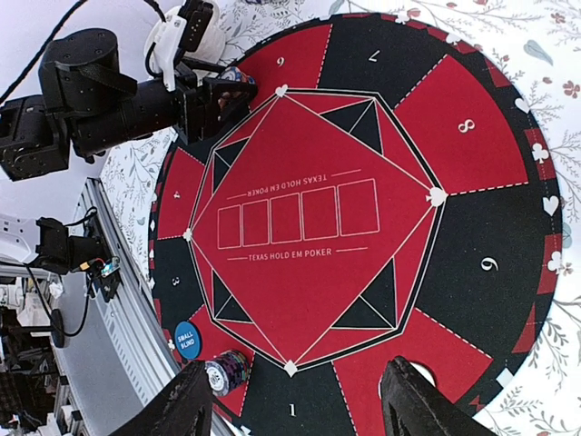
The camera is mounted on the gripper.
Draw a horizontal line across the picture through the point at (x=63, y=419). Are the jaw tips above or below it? Above.
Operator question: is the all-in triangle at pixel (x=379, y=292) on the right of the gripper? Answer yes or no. Yes.
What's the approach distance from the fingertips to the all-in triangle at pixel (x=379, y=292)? 12.8 centimetres.
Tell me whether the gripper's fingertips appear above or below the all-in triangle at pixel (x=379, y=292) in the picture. Below.
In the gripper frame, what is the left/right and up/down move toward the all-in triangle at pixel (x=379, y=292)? Right by 7.0 centimetres; down by 7.0 centimetres.
